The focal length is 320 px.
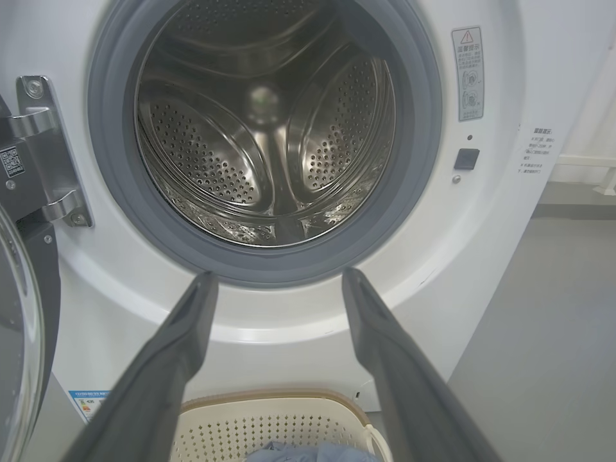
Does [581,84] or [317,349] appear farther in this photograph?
[317,349]

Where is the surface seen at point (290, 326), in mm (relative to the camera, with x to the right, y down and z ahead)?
(-24, 126, 419)

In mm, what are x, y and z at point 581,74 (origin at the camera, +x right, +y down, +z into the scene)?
(250, -144, 289)

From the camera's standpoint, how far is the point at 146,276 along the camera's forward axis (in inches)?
13.71

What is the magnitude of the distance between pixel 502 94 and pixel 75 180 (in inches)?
16.13

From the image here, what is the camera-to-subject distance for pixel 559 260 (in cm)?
101.9

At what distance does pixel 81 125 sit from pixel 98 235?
11.4 centimetres

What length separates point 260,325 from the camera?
16.22 inches

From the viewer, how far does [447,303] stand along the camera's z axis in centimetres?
42.1

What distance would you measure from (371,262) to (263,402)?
9.66 inches

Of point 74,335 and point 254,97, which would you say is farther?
point 254,97

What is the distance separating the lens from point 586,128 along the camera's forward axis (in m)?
1.314

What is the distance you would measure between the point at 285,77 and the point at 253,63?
0.197 feet

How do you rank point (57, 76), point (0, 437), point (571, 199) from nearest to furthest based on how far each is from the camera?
1. point (0, 437)
2. point (57, 76)
3. point (571, 199)

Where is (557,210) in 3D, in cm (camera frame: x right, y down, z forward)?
(98.2, -8.2, 127.8)

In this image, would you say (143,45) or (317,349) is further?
(317,349)

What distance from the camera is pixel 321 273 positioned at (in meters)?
0.385

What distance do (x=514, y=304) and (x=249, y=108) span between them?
0.793 metres

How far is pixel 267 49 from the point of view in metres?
0.506

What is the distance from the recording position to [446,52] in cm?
27.9

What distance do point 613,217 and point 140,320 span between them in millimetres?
1743

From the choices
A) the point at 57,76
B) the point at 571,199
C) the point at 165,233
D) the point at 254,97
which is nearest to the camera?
the point at 57,76

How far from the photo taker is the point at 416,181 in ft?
1.117
